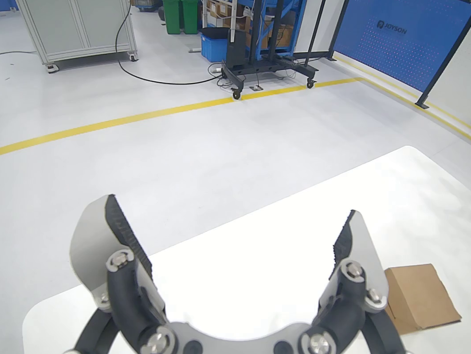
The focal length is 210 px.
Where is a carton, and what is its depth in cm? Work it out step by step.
Location: (421, 299)
Edges: (413, 266), (427, 329)
Apparent span = √((427 - 413)² + (329 - 266)²) = 65 px
Actual span ≈ 8.3 cm
Distance = focal length · actual span / apparent span = 210 · 8.3 / 65 = 26.8 cm
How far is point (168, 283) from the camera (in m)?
0.31
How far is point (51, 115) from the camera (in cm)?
160.4
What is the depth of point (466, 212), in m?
0.51
